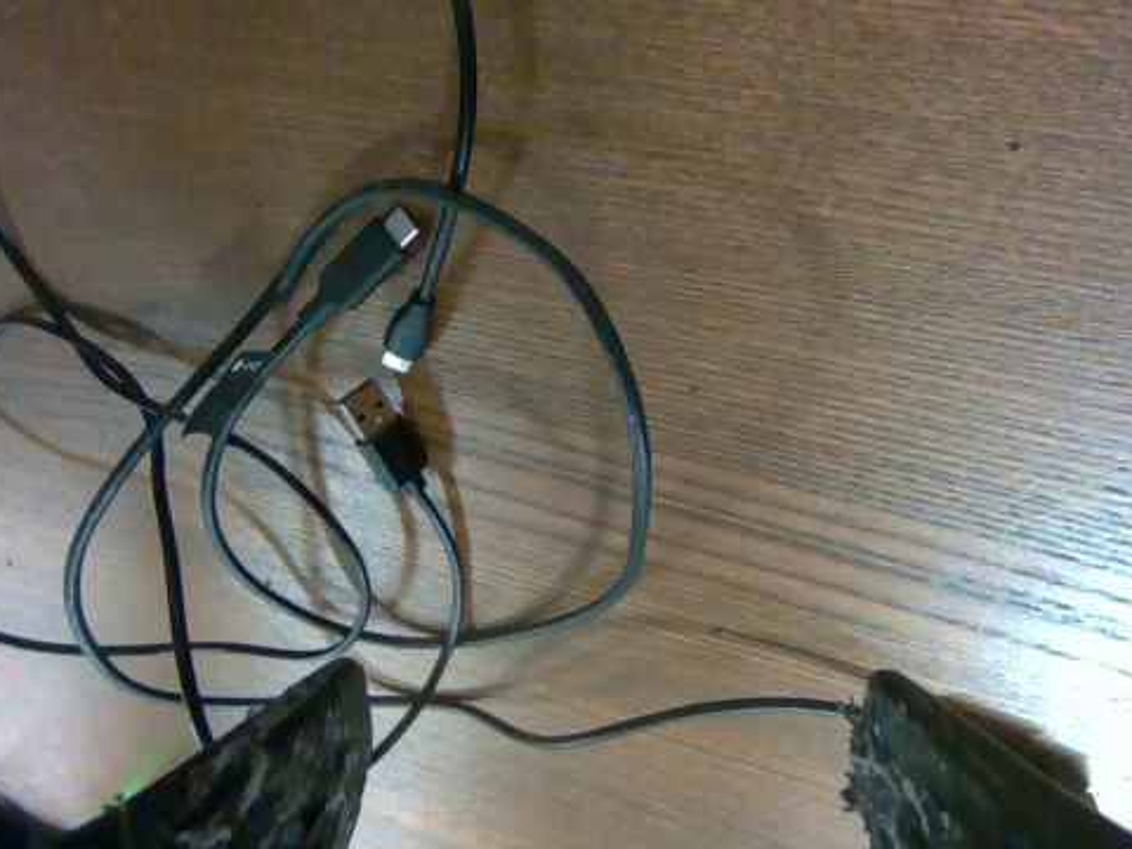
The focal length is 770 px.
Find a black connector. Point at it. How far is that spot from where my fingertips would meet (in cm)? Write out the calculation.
Where the fingertips would meet: at (618, 703), depth ≈ 9.5 cm
Black connector: at (387, 444), depth ≈ 21.4 cm
Forward = object depth - fingertip depth = 21.4 - 9.5 = 11.9 cm
Right of the fingertips ≈ -6.5 cm
Down from the fingertips ≈ -2.9 cm
Straight-line distance = sqrt(forward^2 + right^2 + down^2) = sqrt(11.9^2 + (-6.5)^2 + (-2.9)^2) = 13.9 cm
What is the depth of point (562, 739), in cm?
26.4
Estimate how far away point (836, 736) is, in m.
0.224
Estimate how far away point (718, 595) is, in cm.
21.4
